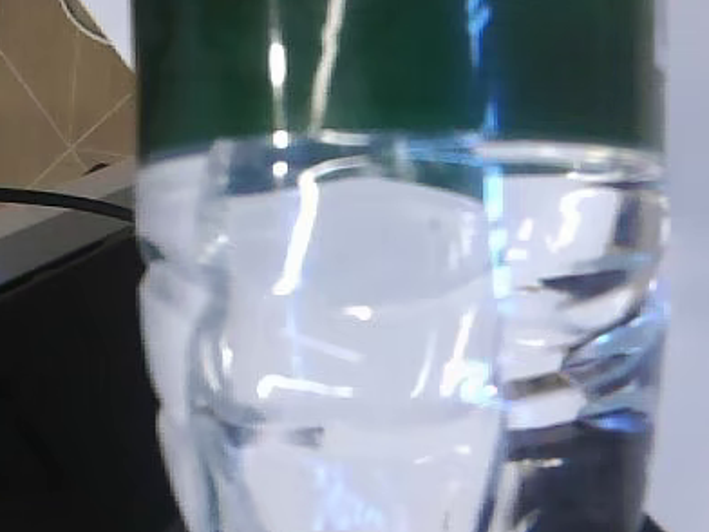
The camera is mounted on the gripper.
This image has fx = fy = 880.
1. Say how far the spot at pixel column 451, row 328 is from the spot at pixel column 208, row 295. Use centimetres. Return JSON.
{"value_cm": 2.1}
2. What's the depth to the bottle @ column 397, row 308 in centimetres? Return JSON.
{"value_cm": 7.6}
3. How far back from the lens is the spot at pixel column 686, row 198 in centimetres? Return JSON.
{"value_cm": 28.7}
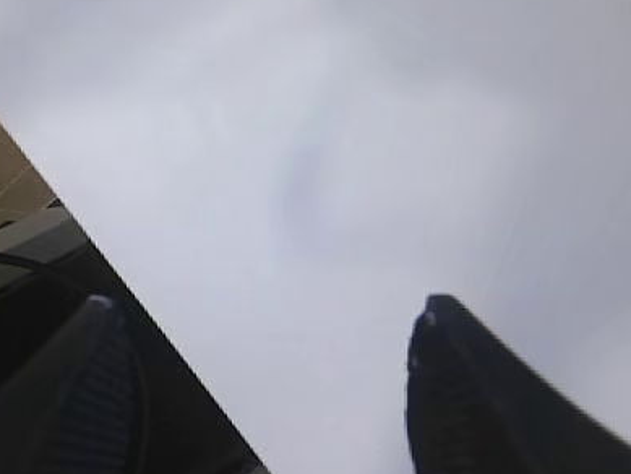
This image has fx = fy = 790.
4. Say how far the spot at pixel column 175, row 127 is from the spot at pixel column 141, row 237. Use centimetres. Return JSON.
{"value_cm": 5.7}
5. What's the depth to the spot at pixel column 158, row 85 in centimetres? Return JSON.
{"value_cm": 38.4}
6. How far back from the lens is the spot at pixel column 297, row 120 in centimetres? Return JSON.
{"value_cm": 37.1}
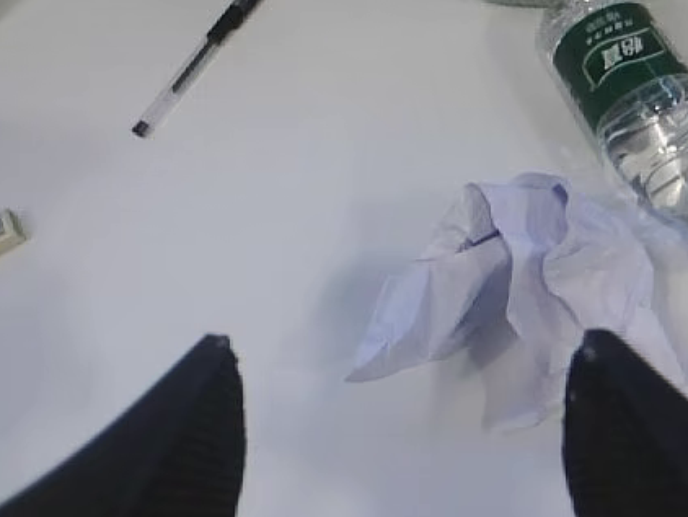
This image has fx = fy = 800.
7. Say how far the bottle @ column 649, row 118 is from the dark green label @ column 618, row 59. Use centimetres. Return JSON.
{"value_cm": 3.6}
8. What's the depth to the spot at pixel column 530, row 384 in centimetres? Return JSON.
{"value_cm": 39.5}
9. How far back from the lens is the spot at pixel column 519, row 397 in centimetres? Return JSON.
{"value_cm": 39.5}
